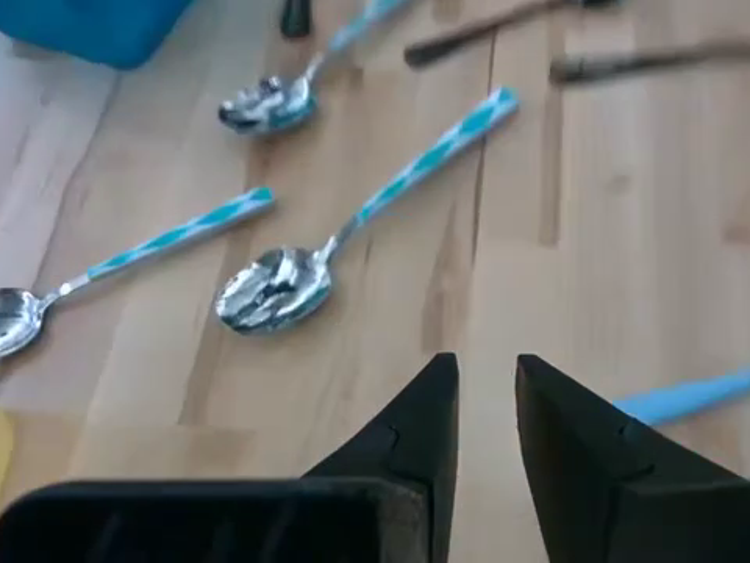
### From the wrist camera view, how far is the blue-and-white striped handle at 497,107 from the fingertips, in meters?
0.21 m

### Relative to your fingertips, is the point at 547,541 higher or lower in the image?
lower

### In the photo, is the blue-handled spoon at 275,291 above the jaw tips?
yes

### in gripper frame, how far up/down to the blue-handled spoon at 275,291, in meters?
0.03 m down

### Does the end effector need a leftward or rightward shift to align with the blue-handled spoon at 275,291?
left

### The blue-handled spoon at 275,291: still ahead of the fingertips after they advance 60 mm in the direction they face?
yes

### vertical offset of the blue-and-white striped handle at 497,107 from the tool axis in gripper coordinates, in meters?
0.05 m up

